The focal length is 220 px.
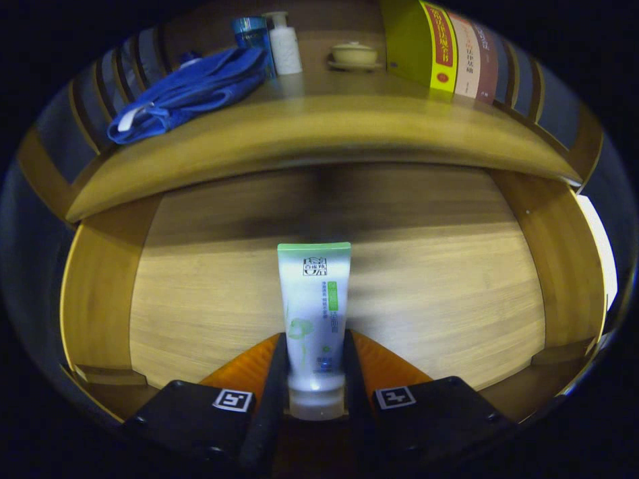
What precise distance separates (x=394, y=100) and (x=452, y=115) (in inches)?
2.02

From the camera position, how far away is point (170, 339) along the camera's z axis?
0.512 feet

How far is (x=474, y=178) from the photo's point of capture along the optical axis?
22.9cm

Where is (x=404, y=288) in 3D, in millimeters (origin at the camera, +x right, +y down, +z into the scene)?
(71, 46, 169)

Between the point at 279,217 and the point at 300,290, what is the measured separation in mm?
124

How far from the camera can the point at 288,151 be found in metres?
0.105

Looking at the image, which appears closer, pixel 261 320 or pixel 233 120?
pixel 233 120

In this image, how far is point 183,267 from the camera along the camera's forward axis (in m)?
0.200

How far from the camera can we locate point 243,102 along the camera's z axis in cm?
15.2

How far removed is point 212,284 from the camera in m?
0.187

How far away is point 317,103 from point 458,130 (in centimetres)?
10.5

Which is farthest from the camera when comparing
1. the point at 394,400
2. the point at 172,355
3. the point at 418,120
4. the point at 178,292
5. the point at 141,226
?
the point at 141,226

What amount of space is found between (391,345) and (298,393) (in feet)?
0.278

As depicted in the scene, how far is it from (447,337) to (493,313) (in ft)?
0.191

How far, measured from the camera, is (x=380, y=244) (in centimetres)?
19.2

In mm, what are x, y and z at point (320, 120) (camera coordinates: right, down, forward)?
(1, -85, 119)

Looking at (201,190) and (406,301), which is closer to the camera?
(406,301)

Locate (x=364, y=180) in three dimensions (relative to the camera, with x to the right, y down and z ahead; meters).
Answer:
(0.050, -0.076, 0.233)

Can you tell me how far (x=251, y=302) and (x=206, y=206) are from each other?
0.148m

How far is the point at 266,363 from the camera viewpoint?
0.095m

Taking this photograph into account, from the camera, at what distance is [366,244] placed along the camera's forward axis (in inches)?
7.58

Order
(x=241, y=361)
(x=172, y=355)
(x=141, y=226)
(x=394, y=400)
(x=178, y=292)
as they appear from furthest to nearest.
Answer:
(x=141, y=226) > (x=178, y=292) > (x=172, y=355) > (x=241, y=361) > (x=394, y=400)

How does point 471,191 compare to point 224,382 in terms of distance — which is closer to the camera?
point 224,382
